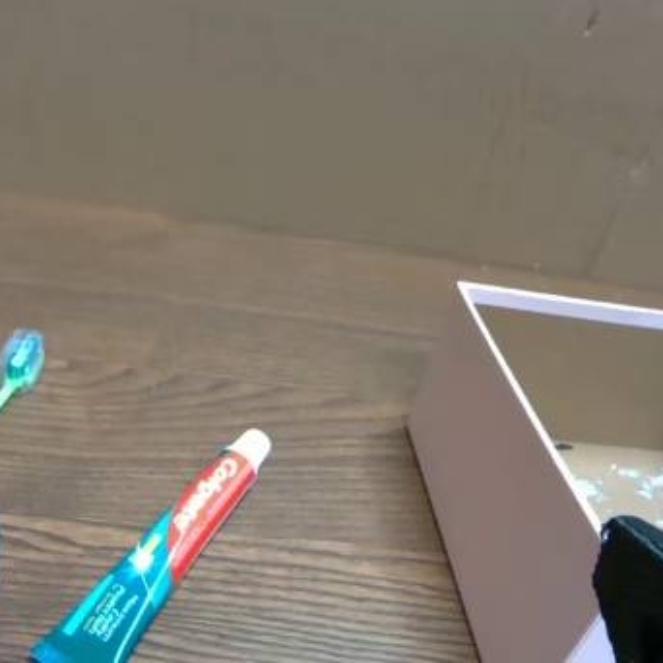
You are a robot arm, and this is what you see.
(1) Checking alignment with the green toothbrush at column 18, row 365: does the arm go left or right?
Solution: left
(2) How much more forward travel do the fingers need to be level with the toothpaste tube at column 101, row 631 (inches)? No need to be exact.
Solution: 4
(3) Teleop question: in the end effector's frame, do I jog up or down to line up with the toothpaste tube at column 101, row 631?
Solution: down
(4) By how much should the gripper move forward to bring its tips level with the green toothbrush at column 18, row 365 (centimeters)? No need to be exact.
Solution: 23
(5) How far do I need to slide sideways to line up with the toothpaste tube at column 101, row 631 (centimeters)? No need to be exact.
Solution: left by 7
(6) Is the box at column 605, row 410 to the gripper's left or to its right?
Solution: right
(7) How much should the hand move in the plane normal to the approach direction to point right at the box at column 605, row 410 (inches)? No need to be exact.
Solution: right by 8 and down by 6
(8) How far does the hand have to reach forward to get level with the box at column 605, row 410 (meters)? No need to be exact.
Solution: 0.26
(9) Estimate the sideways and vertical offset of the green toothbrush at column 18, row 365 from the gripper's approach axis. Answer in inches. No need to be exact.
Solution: left by 6 and down by 4
